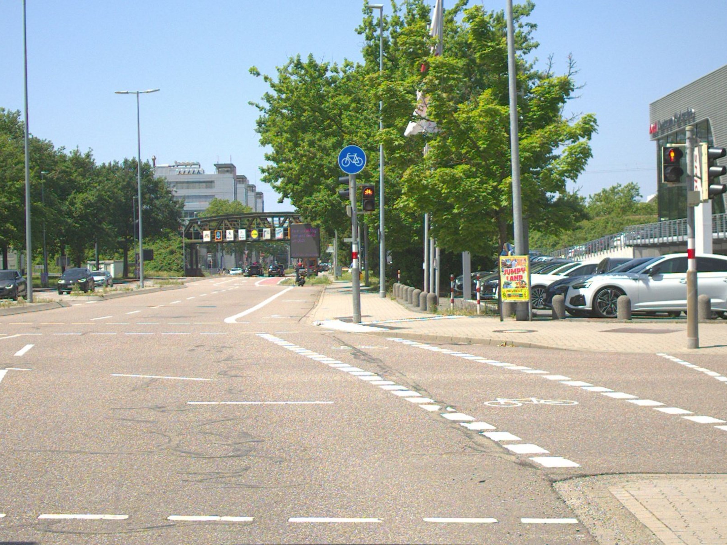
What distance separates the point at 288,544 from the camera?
795 cm

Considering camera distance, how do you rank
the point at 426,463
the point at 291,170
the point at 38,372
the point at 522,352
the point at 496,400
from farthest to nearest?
the point at 291,170, the point at 522,352, the point at 38,372, the point at 496,400, the point at 426,463

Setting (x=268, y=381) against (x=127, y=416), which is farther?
(x=268, y=381)

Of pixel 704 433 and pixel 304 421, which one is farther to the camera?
pixel 304 421

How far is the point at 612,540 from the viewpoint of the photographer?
8123 mm

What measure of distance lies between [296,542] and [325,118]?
5748cm

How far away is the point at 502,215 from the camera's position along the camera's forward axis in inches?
1379

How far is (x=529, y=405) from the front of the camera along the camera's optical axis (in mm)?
14673

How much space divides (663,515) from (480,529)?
1.08m

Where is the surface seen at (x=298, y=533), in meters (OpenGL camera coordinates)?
(-0.34, -1.37, -8.24)

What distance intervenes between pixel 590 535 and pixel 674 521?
1.86 feet

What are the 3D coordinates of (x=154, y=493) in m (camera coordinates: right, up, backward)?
(-1.28, -1.35, -9.54)

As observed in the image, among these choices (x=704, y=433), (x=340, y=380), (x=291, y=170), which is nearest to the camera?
(x=704, y=433)

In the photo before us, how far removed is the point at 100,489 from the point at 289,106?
57.6 metres

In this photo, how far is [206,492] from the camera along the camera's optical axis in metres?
9.61

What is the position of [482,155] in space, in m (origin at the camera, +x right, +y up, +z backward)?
(2.60, 2.54, -34.08)

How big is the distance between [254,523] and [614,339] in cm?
1699

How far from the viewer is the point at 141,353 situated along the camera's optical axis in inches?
907

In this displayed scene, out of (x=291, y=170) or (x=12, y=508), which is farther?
(x=291, y=170)

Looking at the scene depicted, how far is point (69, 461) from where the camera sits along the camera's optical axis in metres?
11.0

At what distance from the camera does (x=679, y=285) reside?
32.4 metres

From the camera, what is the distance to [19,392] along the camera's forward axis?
16372mm

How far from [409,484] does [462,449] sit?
5.68 feet
